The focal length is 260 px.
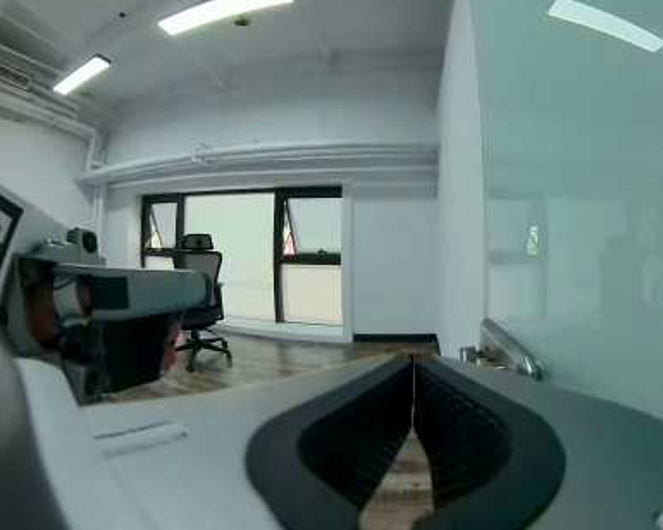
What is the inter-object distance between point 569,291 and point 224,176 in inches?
129.27

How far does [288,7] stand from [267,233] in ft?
7.35

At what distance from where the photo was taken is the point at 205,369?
86.43 inches

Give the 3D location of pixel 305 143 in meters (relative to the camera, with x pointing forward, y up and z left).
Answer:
(2.097, 1.004, 0.256)

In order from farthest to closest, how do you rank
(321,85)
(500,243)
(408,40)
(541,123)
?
(321,85), (408,40), (500,243), (541,123)

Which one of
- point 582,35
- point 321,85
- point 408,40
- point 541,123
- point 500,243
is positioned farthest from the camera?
point 321,85

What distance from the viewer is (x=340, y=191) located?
8.760ft

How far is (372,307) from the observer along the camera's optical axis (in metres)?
2.58

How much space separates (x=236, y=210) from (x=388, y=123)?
1982 mm

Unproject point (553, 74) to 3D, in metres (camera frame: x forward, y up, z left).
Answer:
(0.127, 0.160, -0.176)

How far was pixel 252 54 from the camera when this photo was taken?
2325 millimetres

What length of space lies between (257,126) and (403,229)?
6.177 feet

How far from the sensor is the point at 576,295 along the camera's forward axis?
0.14 m

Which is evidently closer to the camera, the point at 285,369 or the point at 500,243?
the point at 500,243

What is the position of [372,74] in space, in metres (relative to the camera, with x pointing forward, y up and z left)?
(2.207, 1.919, -0.311)

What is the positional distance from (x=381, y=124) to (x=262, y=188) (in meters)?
1.49

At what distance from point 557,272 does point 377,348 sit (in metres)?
2.50

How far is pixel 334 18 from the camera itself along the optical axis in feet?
5.78

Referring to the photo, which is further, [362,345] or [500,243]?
[362,345]

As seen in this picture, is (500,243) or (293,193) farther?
(293,193)

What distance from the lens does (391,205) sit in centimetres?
238.8

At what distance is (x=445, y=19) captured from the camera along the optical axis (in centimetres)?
152.7

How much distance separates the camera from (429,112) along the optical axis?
210.3 cm
